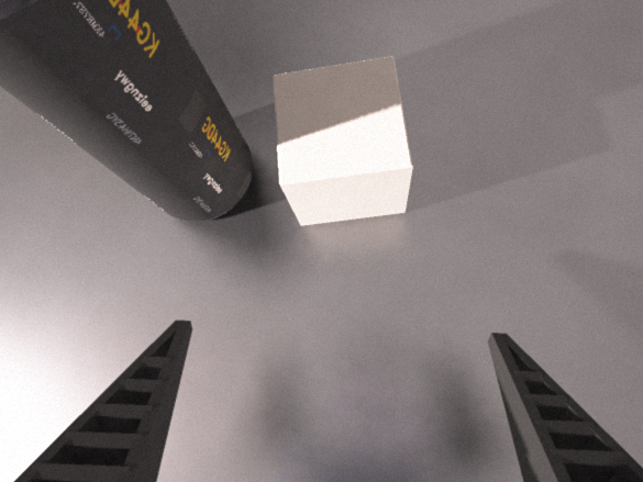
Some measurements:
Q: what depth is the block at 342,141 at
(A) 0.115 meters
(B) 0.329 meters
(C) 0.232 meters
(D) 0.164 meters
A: D
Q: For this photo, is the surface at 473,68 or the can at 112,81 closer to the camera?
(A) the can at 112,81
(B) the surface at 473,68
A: A
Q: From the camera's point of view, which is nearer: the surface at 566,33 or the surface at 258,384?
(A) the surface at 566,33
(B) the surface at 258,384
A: B
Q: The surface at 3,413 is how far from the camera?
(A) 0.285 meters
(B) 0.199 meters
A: B
